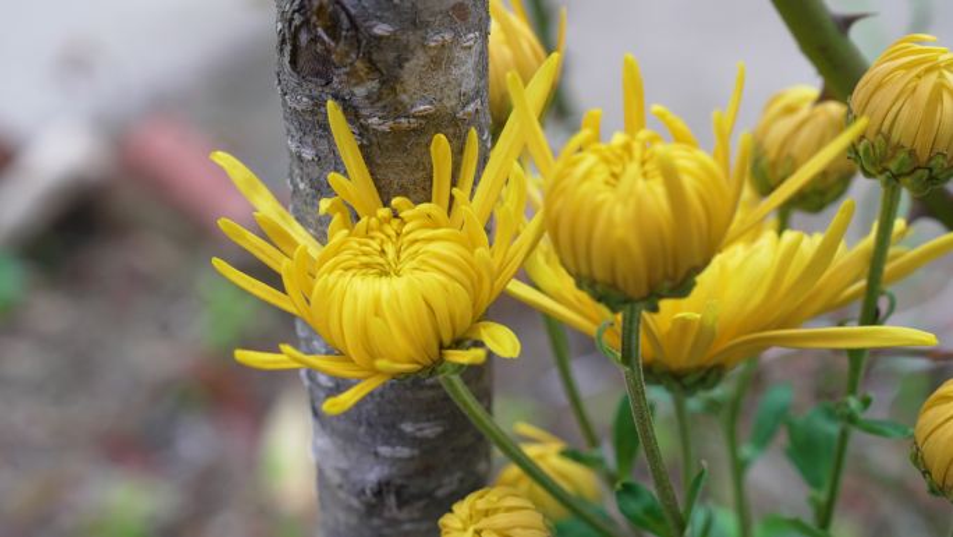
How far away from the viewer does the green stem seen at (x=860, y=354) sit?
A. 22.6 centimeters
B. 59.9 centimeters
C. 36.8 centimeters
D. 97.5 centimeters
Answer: C
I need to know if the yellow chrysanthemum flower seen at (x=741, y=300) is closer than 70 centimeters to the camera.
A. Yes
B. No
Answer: A
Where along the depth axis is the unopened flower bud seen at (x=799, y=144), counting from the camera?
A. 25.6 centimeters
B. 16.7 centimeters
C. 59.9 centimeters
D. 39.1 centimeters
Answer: D
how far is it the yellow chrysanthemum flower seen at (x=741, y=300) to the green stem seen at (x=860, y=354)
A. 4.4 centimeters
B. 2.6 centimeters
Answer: A
